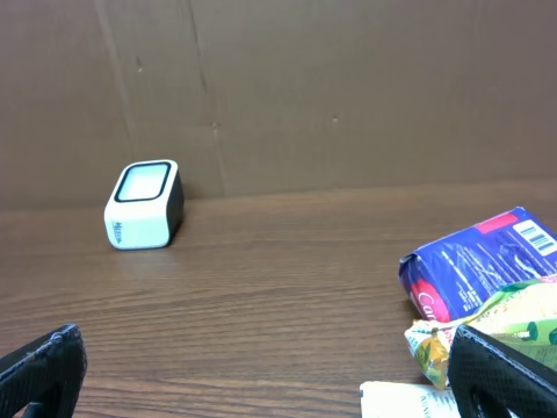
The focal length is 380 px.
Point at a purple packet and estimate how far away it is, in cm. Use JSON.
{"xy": [489, 261], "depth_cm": 29.4}
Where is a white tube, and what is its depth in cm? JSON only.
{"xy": [406, 400], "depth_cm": 25.2}
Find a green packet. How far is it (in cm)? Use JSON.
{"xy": [547, 319], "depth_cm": 22.0}
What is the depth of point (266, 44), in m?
0.552
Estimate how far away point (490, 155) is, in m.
0.575
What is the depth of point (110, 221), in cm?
51.3
